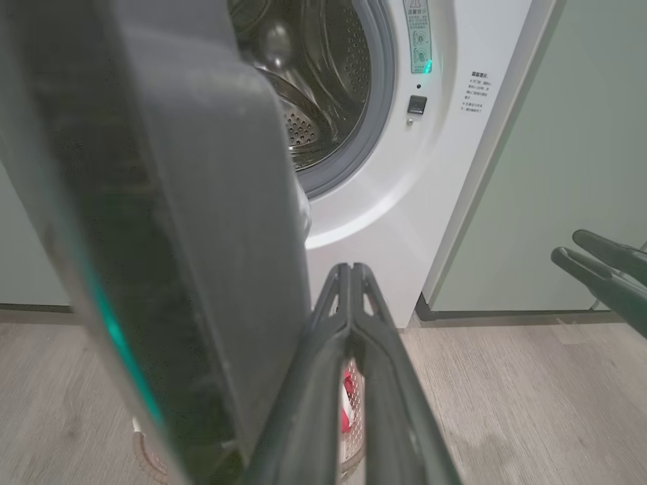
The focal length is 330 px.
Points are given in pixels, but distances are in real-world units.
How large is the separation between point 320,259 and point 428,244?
0.186 meters

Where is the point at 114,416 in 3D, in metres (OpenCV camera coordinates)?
(-0.341, 0.286, 0.578)

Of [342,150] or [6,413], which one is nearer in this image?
[342,150]

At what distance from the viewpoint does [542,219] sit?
1.762ft

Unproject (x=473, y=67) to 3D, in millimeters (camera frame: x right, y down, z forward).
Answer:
(176, -208, 370)

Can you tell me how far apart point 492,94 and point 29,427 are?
0.851m

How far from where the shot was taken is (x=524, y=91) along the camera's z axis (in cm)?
39.8

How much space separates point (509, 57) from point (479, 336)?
0.607 metres

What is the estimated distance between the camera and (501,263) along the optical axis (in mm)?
603

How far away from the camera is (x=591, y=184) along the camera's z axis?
1.621 feet

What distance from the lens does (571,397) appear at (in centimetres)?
64.5

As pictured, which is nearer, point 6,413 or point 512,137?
point 512,137

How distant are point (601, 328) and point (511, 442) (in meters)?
0.474

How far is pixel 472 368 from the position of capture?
0.684 meters

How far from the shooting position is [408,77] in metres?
0.398

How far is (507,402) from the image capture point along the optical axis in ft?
2.062

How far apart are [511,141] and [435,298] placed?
13.46 inches

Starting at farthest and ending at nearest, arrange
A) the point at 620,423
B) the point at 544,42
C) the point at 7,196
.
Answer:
the point at 620,423
the point at 7,196
the point at 544,42

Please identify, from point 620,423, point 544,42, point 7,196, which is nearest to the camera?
point 544,42

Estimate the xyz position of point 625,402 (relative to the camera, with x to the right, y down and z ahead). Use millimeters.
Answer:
(646, 347, 638)

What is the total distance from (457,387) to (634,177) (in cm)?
49.8

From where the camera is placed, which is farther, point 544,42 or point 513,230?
point 513,230

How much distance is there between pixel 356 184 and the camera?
499 millimetres
